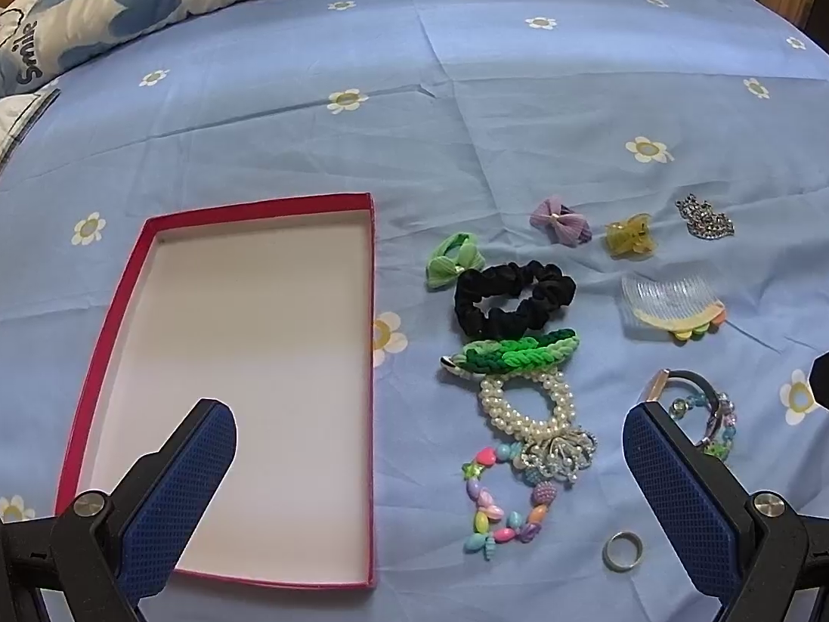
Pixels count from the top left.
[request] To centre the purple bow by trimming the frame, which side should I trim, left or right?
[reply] left
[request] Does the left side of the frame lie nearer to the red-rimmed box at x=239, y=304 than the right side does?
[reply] yes
